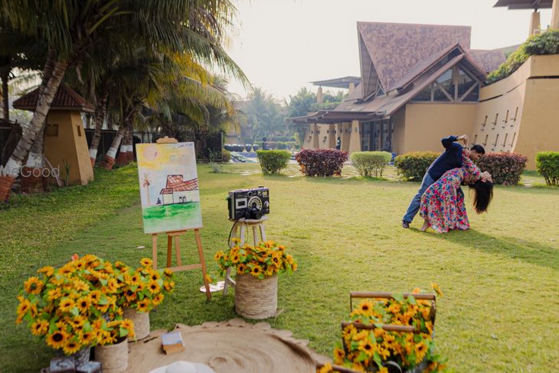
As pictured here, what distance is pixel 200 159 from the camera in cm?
2751

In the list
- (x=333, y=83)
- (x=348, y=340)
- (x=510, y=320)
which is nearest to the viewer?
(x=348, y=340)

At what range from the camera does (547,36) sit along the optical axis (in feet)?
57.7

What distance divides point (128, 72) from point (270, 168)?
21.4 ft

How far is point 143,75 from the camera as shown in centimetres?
1511

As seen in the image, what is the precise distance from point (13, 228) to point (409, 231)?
673cm

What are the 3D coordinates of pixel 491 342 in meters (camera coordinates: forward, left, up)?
(3.41, -1.66, -1.22)

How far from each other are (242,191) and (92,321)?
1941mm

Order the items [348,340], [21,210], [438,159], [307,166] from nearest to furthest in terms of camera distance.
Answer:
[348,340], [438,159], [21,210], [307,166]

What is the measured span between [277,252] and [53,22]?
27.2 feet

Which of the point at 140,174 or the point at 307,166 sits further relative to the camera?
the point at 307,166

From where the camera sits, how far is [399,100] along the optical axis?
22.8 m

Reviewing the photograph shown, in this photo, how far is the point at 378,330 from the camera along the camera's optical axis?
2.65 meters

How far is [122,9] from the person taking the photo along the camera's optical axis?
10394 mm

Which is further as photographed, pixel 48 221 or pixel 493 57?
pixel 493 57

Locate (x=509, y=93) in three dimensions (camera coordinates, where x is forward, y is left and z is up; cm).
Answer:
(2020, -1063, 428)

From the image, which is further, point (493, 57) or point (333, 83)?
point (333, 83)

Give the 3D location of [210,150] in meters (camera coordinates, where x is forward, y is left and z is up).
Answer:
(27.58, 4.30, 2.28)

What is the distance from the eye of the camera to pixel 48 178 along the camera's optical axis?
12.3 metres

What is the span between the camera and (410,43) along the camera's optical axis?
91.0ft

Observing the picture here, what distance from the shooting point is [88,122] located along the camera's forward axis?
20318 millimetres

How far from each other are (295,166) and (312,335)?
63.0 feet

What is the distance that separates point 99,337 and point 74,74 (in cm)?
1350
